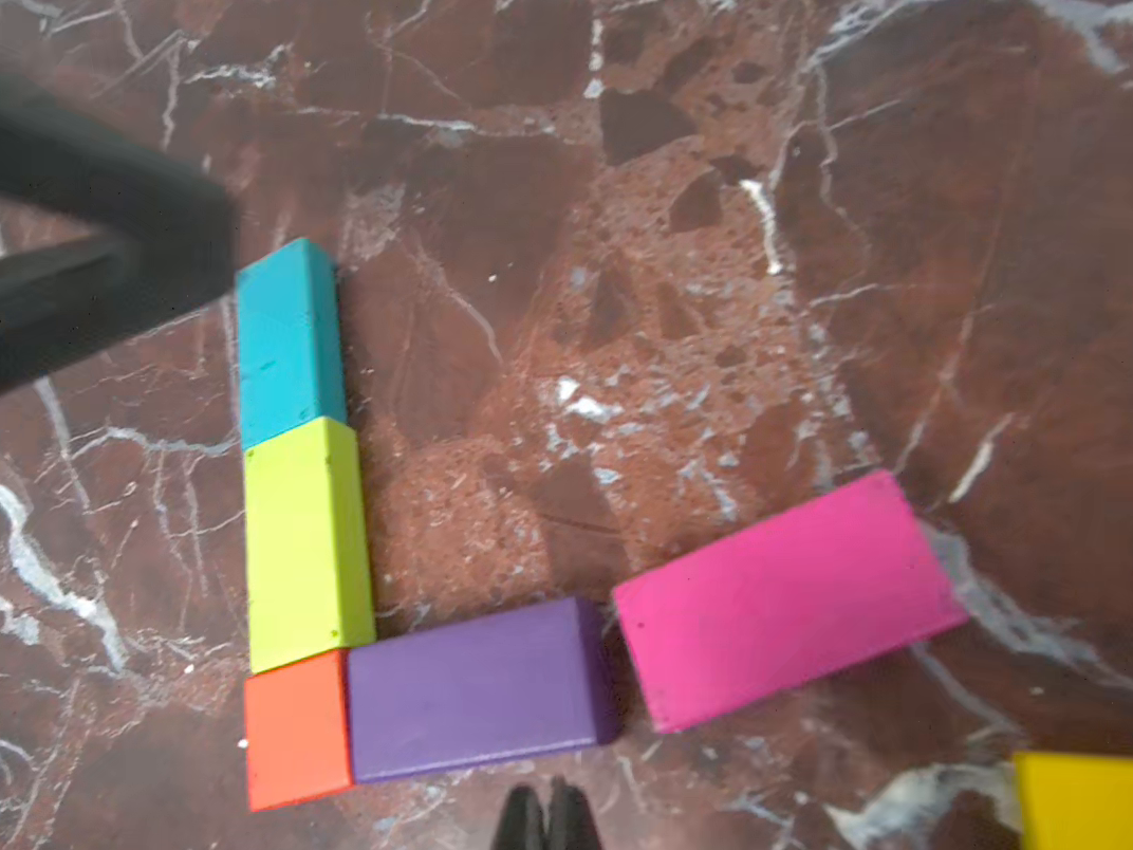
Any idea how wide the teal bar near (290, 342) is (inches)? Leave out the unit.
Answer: 1.3
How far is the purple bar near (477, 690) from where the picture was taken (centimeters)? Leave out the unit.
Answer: 15.9
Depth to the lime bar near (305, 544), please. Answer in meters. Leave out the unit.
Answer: 0.190
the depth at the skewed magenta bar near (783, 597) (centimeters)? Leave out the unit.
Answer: 14.0
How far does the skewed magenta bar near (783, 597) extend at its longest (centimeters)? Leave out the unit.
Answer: 6.1
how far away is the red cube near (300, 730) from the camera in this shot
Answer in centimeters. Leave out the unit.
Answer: 17.4
